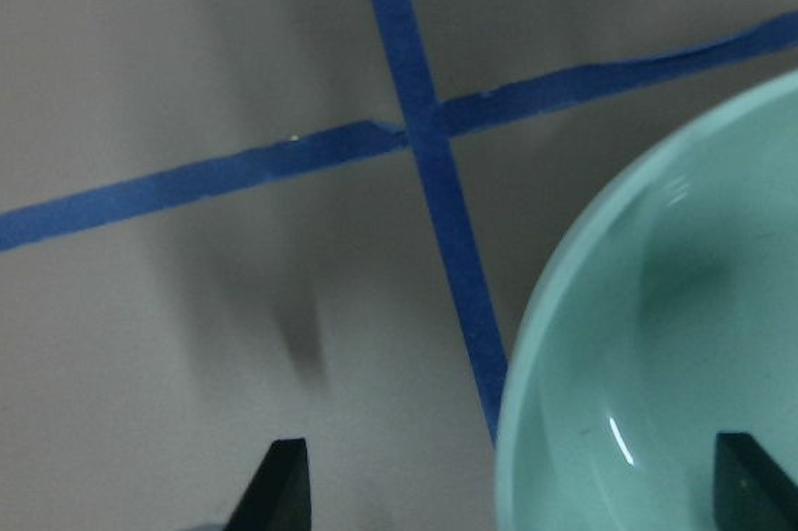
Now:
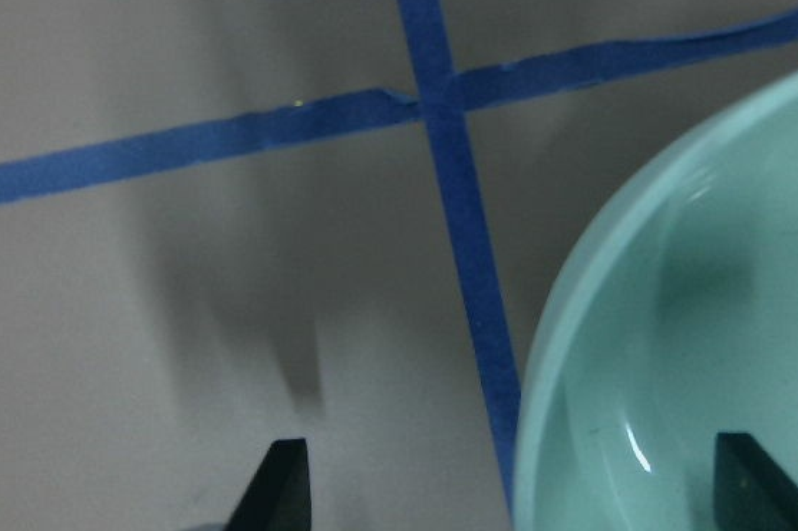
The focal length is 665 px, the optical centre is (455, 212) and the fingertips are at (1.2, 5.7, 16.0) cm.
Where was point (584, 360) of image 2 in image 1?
[569, 365]
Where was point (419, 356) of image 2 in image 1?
[418, 367]
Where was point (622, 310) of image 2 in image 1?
[604, 316]
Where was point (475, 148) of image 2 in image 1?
[461, 171]
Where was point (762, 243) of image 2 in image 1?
[739, 244]
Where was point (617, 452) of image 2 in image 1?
[606, 452]
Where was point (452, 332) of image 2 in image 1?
[448, 345]
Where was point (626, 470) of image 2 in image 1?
[615, 468]
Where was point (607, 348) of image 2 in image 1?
[592, 351]
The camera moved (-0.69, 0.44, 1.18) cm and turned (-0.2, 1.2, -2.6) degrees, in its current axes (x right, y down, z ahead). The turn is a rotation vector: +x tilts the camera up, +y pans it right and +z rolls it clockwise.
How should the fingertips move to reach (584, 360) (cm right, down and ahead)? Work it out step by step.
In image 1: (569, 365)
Lens distortion: small
Without the rotation = (569, 365) rotated by (0.2, -1.2, 2.6) degrees = (548, 367)
Disparity in x = 548 − 584 = -36 px
Pixels from centre = 548 − 455 = 93 px
Depth = (focal length × move right − pixels from centre × move ahead) / disparity = (665 × (-0.69) − 93 × 1.18) / (-36) = (-458.85 − 109.74) / (-36) = -568.59 / (-36) = 15.8 cm
Right of the camera = (x − centre x) × depth / focal length = (584 − 455) × 15.8 / 665 = 3.1 cm
Down from the camera = (y − centre y) × depth / focal length = (360 − 212) × 15.8 / 665 = 3.5 cm
Offset = (right, down, depth) − fingertips = (3.1, 3.5, 15.8) − (1.2, 5.7, 16.0) = (1.9, -2.2, -0.2) cm
Between the fingers? no
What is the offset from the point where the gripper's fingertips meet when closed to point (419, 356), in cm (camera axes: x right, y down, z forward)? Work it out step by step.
In image 1: (418, 367)
Lens distortion: small
Without the rotation = (418, 367) rotated by (0.2, -1.2, 2.6) degrees = (397, 363)
Disparity in x = 397 − 419 = -22 px
Pixels from centre = 397 − 455 = -58 px
Depth = (focal length × move right − pixels from centre × move ahead) / disparity = (665 × (-0.69) − (-58) × 1.18) / (-22) = (-458.85 − (-68.44)) / (-22) = -390.41 / (-22) = 17.7 cm
Right of the camera = (x − centre x) × depth / focal length = (419 − 455) × 17.7 / 665 = -1.0 cm
Down from the camera = (y − centre y) × depth / focal length = (356 − 212) × 17.7 / 665 = 3.8 cm
Offset = (right, down, depth) − fingertips = (-1.0, 3.8, 17.7) − (1.2, 5.7, 16.0) = (-2.2, -1.9, 1.7) cm
Between the fingers? no
